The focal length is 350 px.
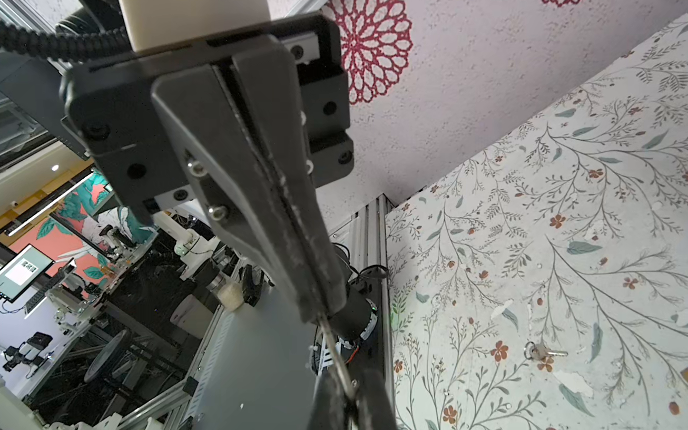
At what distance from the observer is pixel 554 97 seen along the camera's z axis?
64.1cm

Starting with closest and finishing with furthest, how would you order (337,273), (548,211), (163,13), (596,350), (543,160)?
(337,273), (163,13), (596,350), (548,211), (543,160)

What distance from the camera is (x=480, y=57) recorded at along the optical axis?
61.5 cm

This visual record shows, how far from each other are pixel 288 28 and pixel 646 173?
42.8 centimetres

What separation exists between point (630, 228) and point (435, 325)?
0.757 feet

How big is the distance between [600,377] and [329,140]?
299mm

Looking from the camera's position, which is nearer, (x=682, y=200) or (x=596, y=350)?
(x=596, y=350)

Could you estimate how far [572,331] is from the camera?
0.33 m

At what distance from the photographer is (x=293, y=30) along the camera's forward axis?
0.14 meters

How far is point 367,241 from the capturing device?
690mm

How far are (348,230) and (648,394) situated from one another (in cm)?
55.6

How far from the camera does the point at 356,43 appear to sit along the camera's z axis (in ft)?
2.02

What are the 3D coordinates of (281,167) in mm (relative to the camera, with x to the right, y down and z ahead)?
(-18, -13, 100)

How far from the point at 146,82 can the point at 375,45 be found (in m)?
0.57

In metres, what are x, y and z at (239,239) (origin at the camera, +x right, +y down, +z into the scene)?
(-0.036, 0.008, 0.125)

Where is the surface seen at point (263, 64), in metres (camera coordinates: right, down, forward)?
(-0.026, -0.046, 0.113)

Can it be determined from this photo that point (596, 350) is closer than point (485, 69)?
Yes

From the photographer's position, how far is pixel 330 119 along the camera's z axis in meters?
0.16

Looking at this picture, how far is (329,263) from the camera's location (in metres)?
0.09

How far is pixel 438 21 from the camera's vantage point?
0.59 meters

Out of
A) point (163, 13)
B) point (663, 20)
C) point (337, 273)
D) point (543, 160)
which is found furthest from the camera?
point (663, 20)

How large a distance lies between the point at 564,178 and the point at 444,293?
0.21 metres

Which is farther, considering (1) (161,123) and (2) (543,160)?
(2) (543,160)
